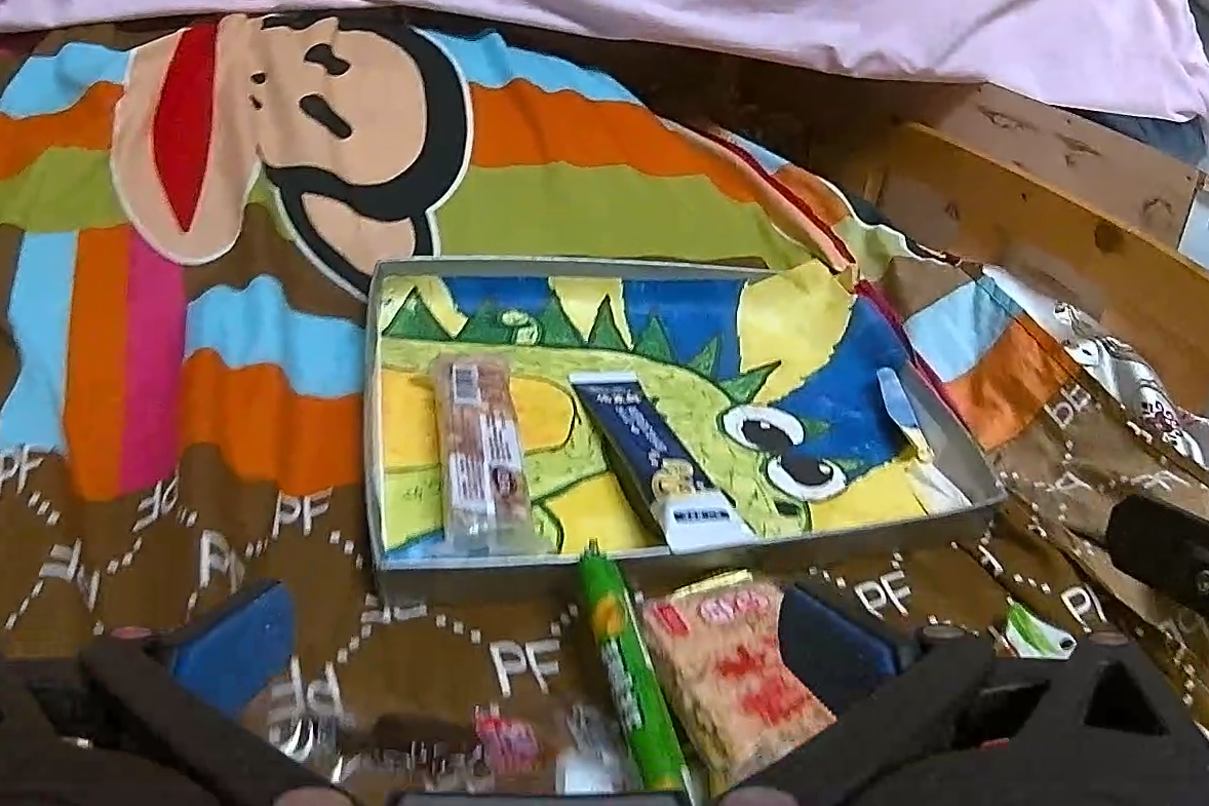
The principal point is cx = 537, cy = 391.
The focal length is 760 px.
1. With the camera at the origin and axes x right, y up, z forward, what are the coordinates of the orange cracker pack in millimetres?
80, -105, 274
